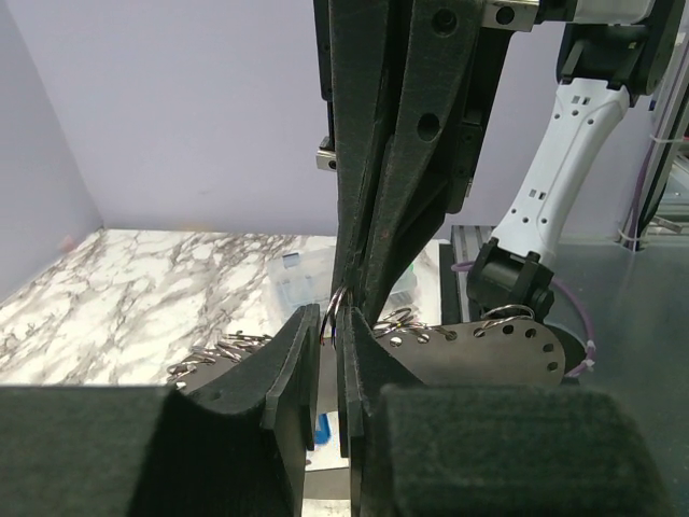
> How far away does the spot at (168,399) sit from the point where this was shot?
about 0.038 m
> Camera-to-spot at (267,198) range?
about 0.820 m
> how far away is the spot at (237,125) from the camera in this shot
about 0.751 m
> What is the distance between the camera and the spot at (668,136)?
about 0.622 m
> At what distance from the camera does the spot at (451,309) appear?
about 0.617 m
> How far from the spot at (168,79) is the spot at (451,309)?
about 0.612 m
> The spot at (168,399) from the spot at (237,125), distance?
about 0.780 m
